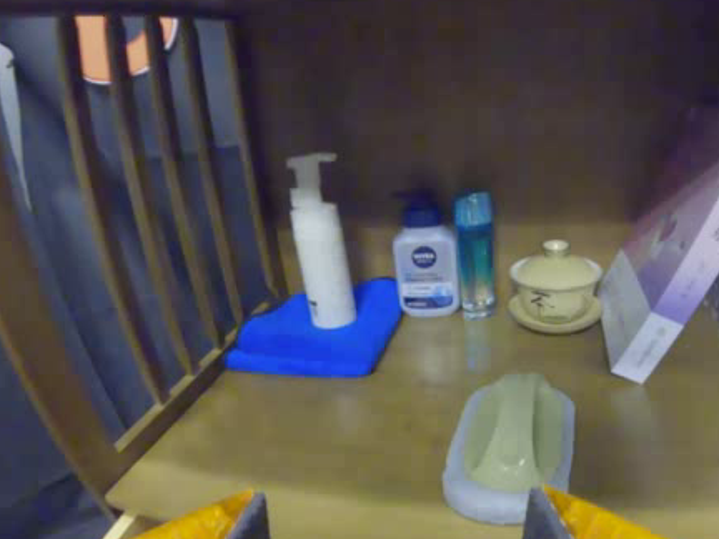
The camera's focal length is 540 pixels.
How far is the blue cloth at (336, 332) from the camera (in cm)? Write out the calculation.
Actual size ≈ 16.0 cm
Edge pixels: (229, 354), (397, 321)
Size in the image = √((397 − 229)² + (354 − 321)²) = 171 px
Distance from the camera = focal length × actual size ÷ size in the image = 540 × 16.0 ÷ 171 = 50.5 cm
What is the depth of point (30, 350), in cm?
26.0
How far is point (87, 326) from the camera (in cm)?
105.9
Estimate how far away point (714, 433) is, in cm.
31.5
